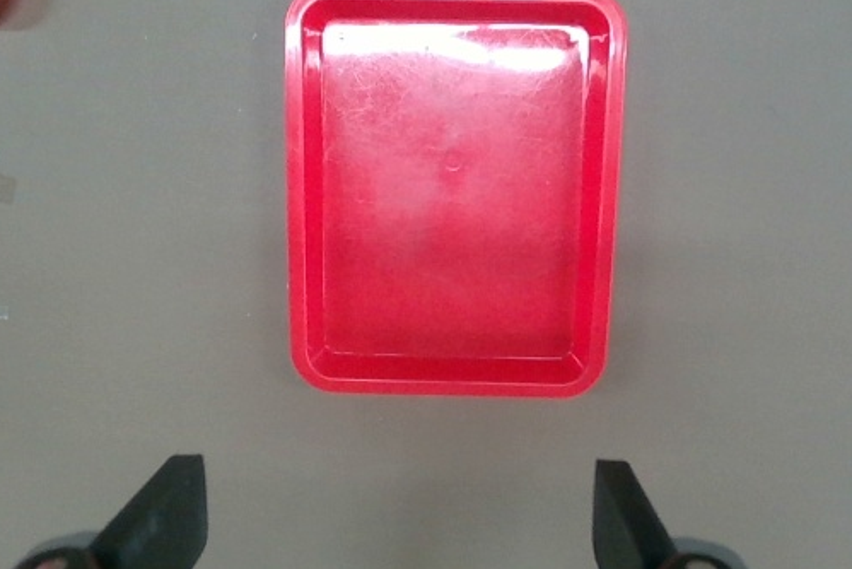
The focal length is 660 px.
1. In the end effector frame, what up/down move lines me up with the plain red tray seen at [455, 110]?
Viewed through the wrist-mounted camera, the plain red tray seen at [455, 110] is displaced vertically from the gripper's boresight by 11.6 cm up.
2. What is the projected distance from the fingertips to the plain red tray seen at [455, 110] along the approach direction?
For the fingertips to be even with the plain red tray seen at [455, 110], the arm must advance 39.7 cm.
3. The plain red tray seen at [455, 110]: left or right of the hand?
With the gripper as reference, the plain red tray seen at [455, 110] sits to the right.
